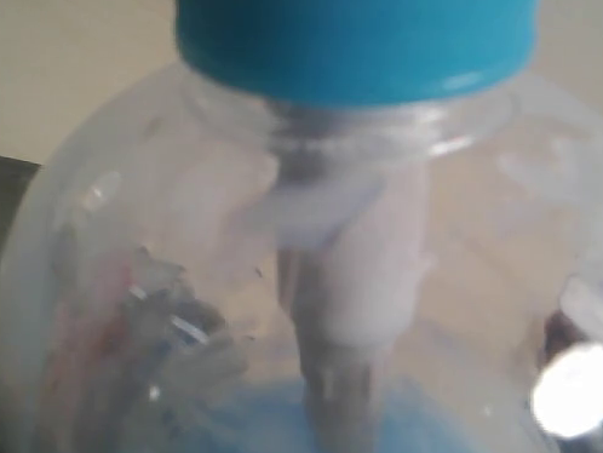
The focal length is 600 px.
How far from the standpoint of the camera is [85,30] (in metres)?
0.476

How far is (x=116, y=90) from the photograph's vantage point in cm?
42.3

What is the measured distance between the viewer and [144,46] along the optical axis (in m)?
0.482

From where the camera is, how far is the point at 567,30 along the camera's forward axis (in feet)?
1.364

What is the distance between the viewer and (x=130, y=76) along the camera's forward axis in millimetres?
440

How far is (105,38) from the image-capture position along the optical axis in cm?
47.6

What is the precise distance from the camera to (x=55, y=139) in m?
0.363

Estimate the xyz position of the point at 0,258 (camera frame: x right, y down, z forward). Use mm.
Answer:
(-134, 14, 278)

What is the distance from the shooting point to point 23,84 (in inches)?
15.72

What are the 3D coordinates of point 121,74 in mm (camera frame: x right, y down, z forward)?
(-132, -112, 440)

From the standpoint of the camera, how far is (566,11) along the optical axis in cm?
41.0

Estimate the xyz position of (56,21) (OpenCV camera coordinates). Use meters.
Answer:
(-0.195, -0.163, 0.476)

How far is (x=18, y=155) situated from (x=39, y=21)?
0.180m
